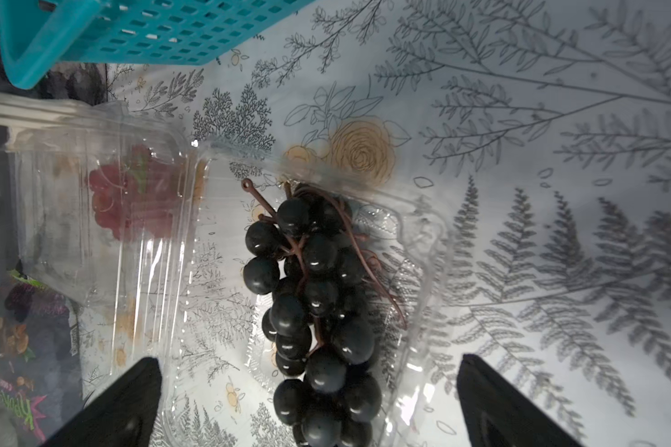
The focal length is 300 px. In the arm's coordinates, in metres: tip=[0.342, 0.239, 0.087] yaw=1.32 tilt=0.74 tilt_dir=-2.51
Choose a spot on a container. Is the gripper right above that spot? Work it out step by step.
Container: pixel (176, 306)
Where the gripper would land: (391, 303)
Gap right in the picture ~ -0.192 m
Gap up in the picture ~ -0.041 m
Picture right, in the arm's axes = (cos(yaw), sin(yaw)) = (cos(1.32), sin(1.32)) = (0.248, 0.969)
Picture up, in the arm's axes = (-sin(yaw), cos(yaw)) = (-0.969, 0.248)
Move = gap right * picture right + gap up * picture up = -0.192 * (0.248, 0.969) + (-0.041) * (-0.969, 0.248) = (-0.008, -0.196) m
New position = tip + move = (0.342, 0.239) + (-0.008, -0.196) = (0.334, 0.043) m
Length of the move = sqrt((-0.008)**2 + (-0.196)**2) = 0.196 m
Lined up (within 0.02 m)? 0.196 >= 0.02, so no
